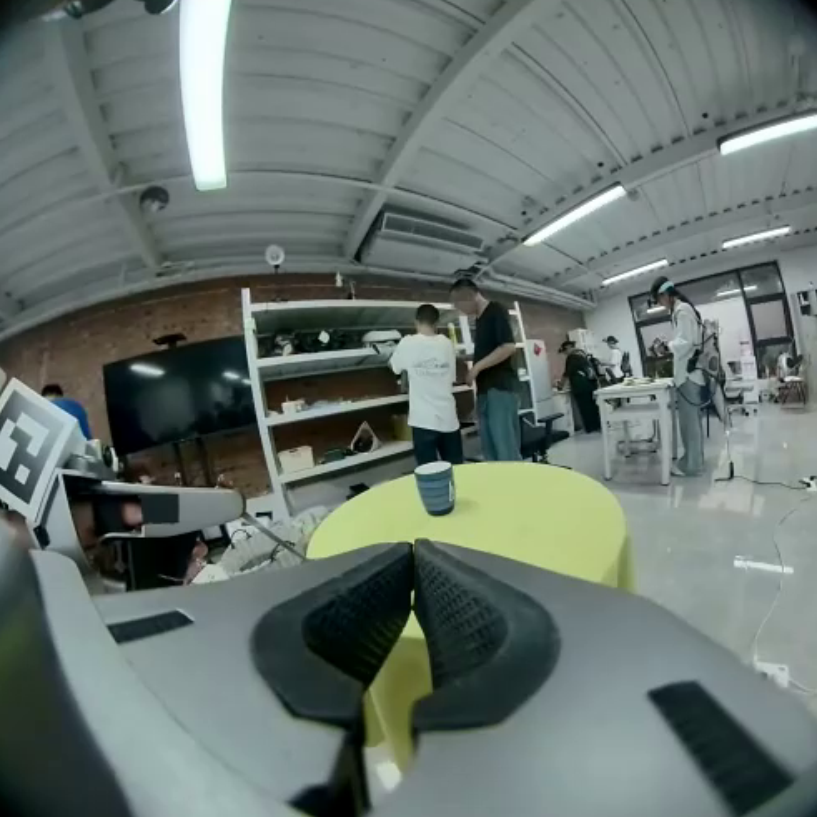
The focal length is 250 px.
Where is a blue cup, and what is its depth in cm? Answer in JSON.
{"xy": [435, 481], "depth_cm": 60.7}
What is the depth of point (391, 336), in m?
2.77
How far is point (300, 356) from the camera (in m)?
2.25
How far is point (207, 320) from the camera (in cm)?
250.8
